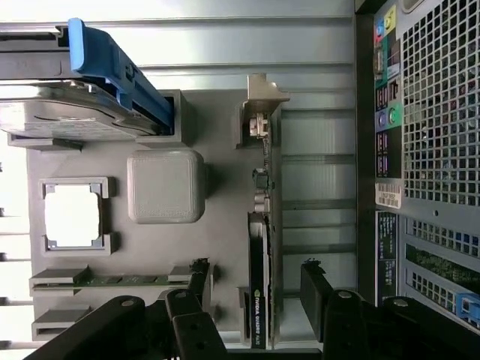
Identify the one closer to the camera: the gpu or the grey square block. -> Closer: the grey square block
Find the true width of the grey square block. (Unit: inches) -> My estimate is 1.2 inches.
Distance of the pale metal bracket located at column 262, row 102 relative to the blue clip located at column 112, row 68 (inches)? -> Approximately 2.6 inches.
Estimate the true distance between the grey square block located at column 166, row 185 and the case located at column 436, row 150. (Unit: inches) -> The distance is about 6.1 inches.
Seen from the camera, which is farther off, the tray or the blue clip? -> The tray is deeper.
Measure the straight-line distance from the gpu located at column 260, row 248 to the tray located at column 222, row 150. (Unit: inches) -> My estimate is 4.1 inches.
